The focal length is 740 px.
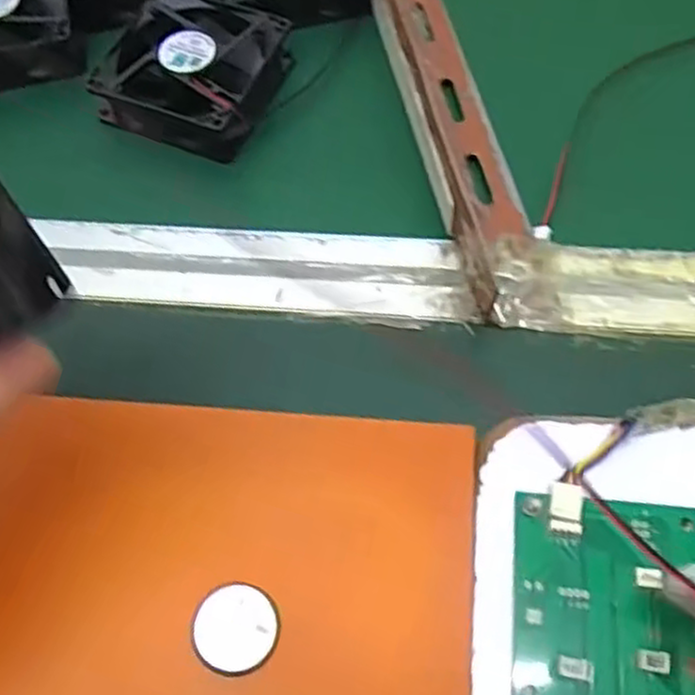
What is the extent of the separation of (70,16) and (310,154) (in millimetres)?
148

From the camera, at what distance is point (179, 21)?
1.269 feet

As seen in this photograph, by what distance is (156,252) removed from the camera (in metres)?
0.346

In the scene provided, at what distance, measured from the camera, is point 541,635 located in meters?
0.255

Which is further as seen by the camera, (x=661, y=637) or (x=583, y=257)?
(x=583, y=257)

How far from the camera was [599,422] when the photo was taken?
0.941ft

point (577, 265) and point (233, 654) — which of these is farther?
point (577, 265)

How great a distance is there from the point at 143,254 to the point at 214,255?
0.033 meters

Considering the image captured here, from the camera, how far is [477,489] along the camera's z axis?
0.277 m

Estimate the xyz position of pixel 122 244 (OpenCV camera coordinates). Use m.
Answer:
(-0.106, -0.049, 0.346)

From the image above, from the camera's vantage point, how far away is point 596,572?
0.260 m

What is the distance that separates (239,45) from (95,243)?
5.10 inches

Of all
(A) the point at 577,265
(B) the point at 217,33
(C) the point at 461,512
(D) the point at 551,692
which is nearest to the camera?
(D) the point at 551,692

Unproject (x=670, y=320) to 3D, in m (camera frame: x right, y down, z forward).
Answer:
(0.139, -0.012, 0.324)

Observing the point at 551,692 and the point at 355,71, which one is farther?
the point at 355,71

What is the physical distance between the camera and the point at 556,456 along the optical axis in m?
0.281

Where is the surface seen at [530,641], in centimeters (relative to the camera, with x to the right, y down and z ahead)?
(6.3, 10.1, 25.5)

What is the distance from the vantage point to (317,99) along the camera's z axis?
0.399 meters

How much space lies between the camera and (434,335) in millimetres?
329

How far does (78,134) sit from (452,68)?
0.661 feet

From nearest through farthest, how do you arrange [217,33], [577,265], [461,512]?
[461,512]
[577,265]
[217,33]

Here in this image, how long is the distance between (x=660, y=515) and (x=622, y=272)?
116 mm

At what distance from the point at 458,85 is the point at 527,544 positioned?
240 mm
